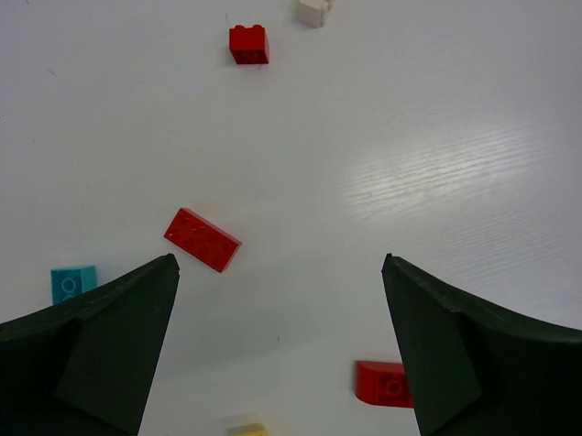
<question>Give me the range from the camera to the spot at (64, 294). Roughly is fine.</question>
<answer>13 inches.</answer>
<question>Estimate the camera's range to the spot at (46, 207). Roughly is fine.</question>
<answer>14 inches.</answer>
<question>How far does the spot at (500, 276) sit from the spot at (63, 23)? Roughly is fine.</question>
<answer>19 inches.</answer>
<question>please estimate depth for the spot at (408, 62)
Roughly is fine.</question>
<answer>13 inches.</answer>
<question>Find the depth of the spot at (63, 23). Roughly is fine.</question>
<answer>14 inches.</answer>
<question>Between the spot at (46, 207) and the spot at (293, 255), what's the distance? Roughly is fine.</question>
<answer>10 inches.</answer>
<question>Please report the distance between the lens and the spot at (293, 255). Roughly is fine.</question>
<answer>13 inches.</answer>
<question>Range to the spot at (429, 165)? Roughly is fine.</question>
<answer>13 inches.</answer>
